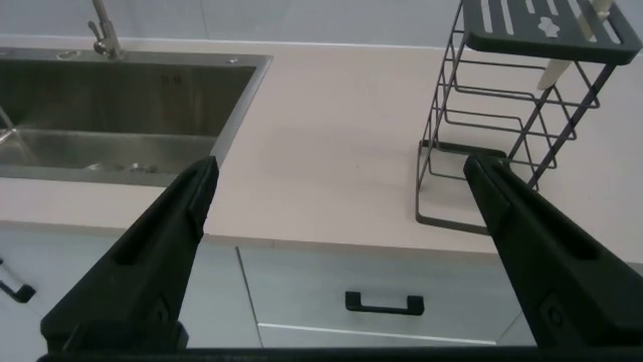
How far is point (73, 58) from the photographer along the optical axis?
658 millimetres

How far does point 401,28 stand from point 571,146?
0.432m

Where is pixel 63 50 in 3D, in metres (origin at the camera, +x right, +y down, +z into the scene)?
(-0.546, -0.283, 0.691)

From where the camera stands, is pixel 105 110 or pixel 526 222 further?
pixel 105 110

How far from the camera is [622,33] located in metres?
0.233

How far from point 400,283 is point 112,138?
0.686 metres

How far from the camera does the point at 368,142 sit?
451 mm

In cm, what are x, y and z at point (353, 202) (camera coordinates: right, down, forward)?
(3.6, 2.0, 36.2)

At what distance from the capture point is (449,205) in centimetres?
36.0

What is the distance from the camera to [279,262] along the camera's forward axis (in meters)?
0.360

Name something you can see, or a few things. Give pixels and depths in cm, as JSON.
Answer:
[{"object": "drawer handle", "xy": [383, 301], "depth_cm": 40.9}]

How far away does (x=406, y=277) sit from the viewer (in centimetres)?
37.2

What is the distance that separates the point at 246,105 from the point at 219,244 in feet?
0.865

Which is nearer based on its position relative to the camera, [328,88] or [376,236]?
[376,236]

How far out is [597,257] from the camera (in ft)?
0.253

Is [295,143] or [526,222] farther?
[295,143]

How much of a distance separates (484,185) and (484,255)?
238 mm

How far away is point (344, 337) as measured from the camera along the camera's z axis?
19.28 inches
